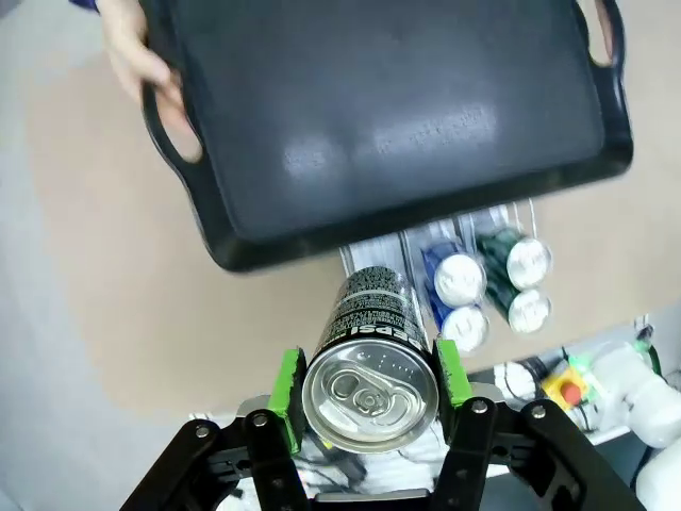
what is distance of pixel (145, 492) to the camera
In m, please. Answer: Estimated at 0.076 m.
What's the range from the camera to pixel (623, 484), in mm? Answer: Somewhere near 62 mm.
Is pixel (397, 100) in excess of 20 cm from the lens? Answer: Yep.
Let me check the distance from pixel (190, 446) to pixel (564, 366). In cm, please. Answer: 75.7 cm
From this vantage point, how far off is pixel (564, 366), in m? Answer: Close to 0.654 m.
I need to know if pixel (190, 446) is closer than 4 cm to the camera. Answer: Nope.
